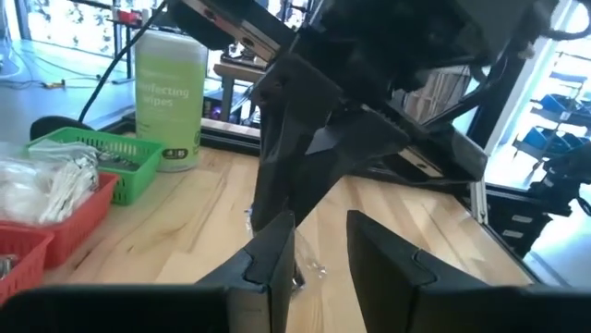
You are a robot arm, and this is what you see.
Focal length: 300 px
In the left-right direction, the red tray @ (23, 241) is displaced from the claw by 0.246 m to the left.
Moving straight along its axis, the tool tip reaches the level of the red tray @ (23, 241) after 0.120 m.
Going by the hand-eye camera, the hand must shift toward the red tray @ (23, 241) down.
